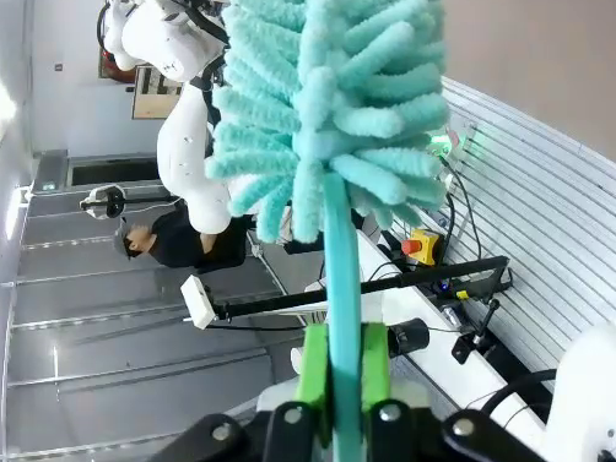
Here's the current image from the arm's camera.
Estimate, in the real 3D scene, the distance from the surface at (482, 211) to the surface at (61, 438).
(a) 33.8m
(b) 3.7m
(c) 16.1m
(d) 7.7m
b
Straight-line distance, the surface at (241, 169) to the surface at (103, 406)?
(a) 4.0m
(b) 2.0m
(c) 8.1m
a
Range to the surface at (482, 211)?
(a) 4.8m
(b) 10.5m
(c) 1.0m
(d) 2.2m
c
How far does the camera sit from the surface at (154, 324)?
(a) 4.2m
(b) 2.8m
a
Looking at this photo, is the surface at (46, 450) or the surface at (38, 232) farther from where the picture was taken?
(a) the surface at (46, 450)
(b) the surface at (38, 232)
b
